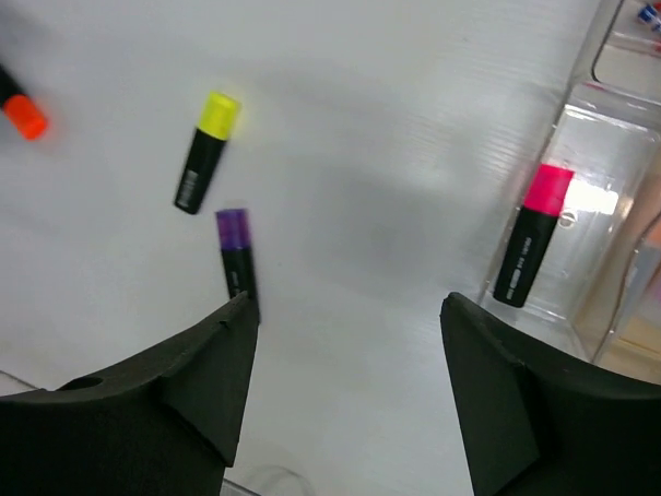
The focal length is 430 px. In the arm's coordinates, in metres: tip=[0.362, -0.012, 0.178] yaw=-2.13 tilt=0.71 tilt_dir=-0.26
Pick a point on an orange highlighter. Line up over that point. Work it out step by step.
Orange highlighter: at (20, 108)
Where the gripper would land: (413, 222)
Gap right in the image ≈ -0.357 m
Gap up in the image ≈ 0.097 m
Image right, in the arm's axes = (cos(yaw), sin(yaw)) = (cos(-2.13), sin(-2.13)) = (-0.531, -0.848)
Image up, in the arm's axes = (-sin(yaw), cos(yaw)) = (0.848, -0.531)
Move = gap right × image right + gap up × image up = -0.357 × (-0.531, -0.848) + 0.097 × (0.848, -0.531) = (0.272, 0.251) m
New position = tip + move = (0.362, -0.012) + (0.272, 0.251) = (0.634, 0.239) m
Length of the move = √(0.272² + 0.251²) = 0.370 m
Lined up before the move (within 0.02 m)? 0.370 ≥ 0.02, so no
